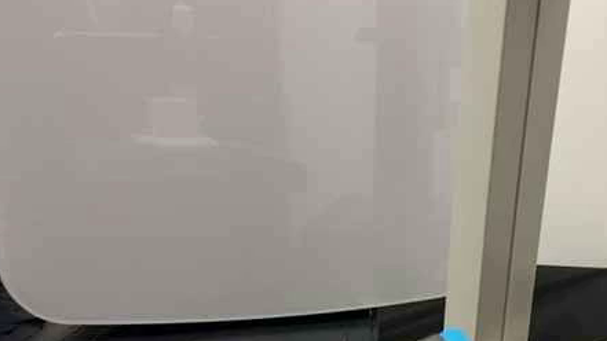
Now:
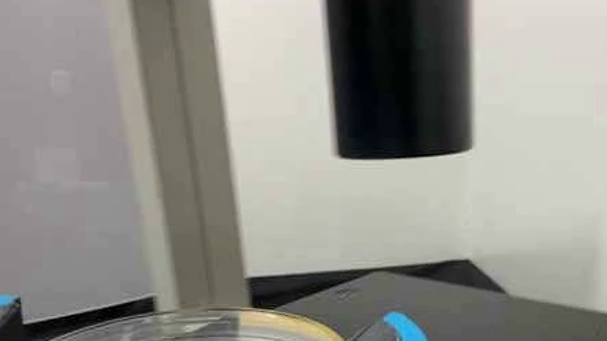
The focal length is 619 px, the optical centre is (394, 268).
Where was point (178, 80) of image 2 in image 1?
[523, 116]
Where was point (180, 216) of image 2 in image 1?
[495, 248]
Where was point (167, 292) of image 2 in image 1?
[465, 319]
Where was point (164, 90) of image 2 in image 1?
[510, 125]
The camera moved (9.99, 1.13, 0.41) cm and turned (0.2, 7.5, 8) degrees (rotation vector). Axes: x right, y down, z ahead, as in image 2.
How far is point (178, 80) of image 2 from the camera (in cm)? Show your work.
Same point in image 1: (523, 116)
Lens distortion: small
With the camera's turn undone = (523, 116) rotated by (-0.2, -7.5, -8) degrees = (419, 110)
Disparity in x = 419 − 178 = 241 px
Pixels from centre = 419 − 394 = 25 px
Depth = (focal length × move right − pixels from centre × move ahead) / disparity = (619 × 9.99 − 25 × 0.41) / 241 = (6183.81 − 10.25) / 241 = 6173.56 / 241 = 25.6 cm
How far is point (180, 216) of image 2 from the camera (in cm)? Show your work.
Same point in image 1: (495, 248)
Lens distortion: small
With the camera's turn undone = (495, 248) rotated by (-0.2, -7.5, -8) degrees = (410, 242)
Disparity in x = 410 − 180 = 230 px
Pixels from centre = 410 − 394 = 16 px
Depth = (focal length × move right − pixels from centre × move ahead) / disparity = (619 × 9.99 − 16 × 0.41) / 230 = (6183.81 − 6.56) / 230 = 6177.25 / 230 = 26.9 cm
